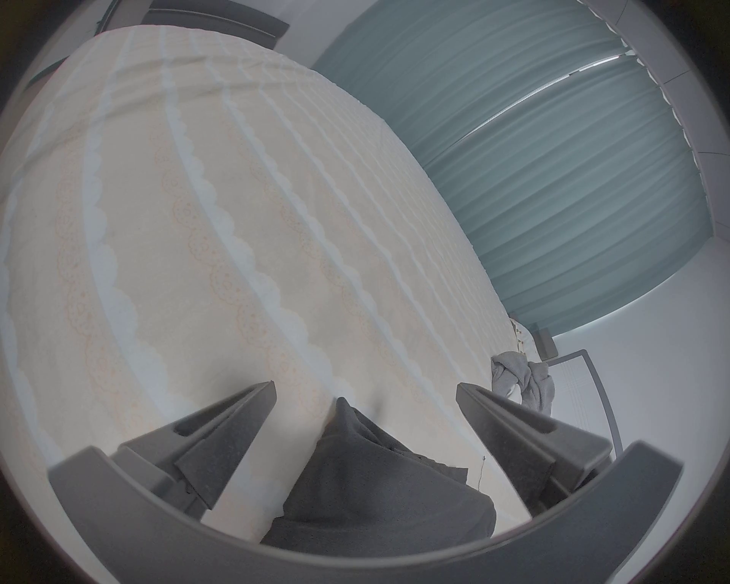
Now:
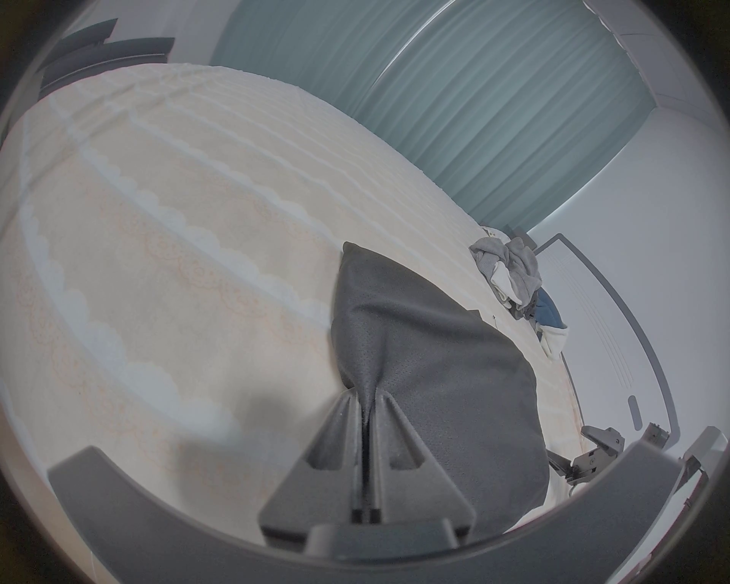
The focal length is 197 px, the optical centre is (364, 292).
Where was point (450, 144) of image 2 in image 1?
[509, 226]
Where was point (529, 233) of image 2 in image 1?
[555, 338]
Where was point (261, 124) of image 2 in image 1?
[317, 160]
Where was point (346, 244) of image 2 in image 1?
[340, 395]
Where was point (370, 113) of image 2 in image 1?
[443, 169]
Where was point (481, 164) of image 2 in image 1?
[532, 255]
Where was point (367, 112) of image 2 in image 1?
[440, 167]
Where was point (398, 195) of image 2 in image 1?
[439, 289]
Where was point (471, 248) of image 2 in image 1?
[494, 359]
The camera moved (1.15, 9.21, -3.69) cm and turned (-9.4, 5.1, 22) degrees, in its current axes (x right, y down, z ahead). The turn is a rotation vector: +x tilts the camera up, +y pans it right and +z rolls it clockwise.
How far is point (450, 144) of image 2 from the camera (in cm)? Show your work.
Same point in image 1: (509, 226)
Lens distortion: too large to triangulate
Estimated depth ≈ 115.0 cm
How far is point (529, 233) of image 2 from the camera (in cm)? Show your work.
Same point in image 1: (555, 338)
Lens distortion: too large to triangulate
Estimated depth ≈ 137.3 cm
